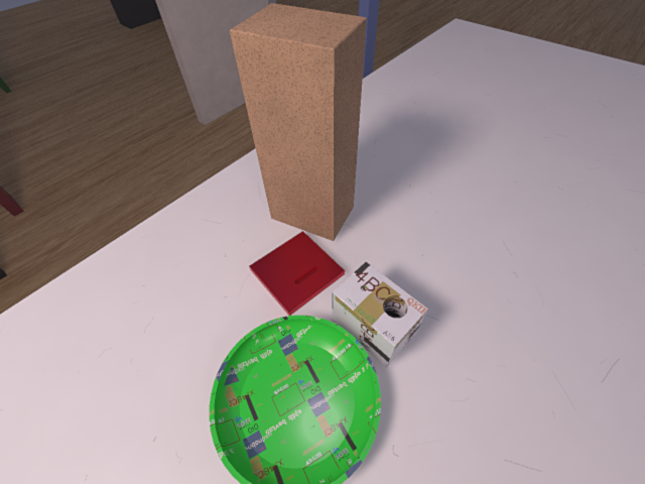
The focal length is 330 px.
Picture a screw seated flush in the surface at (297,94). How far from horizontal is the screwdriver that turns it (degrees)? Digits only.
0
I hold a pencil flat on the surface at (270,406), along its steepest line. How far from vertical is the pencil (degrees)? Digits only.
90
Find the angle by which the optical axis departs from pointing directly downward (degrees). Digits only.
38
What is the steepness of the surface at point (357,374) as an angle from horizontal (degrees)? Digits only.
36
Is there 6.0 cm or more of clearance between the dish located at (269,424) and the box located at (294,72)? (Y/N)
Y
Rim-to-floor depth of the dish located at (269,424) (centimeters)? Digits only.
1.8
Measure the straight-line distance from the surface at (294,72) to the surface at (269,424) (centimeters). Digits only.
27.1
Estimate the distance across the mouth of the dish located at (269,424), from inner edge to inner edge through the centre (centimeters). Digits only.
12.7
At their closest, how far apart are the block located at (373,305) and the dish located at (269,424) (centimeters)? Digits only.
0.6
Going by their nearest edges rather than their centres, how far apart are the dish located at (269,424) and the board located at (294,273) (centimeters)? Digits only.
1.2
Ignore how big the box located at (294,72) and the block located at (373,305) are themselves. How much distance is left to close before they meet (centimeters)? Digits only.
6.8
